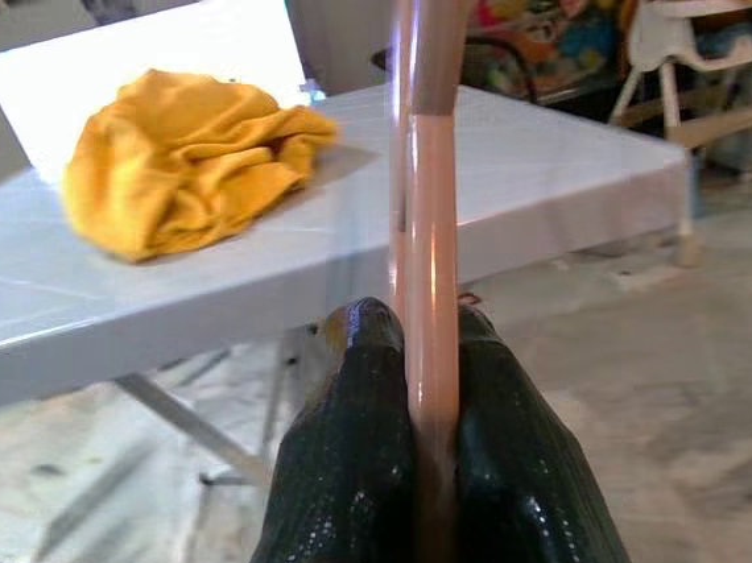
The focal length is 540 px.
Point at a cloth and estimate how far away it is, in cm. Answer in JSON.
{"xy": [190, 154], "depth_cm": 39.1}
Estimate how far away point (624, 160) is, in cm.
35.5
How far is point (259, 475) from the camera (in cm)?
66.1
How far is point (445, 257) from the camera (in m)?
0.070
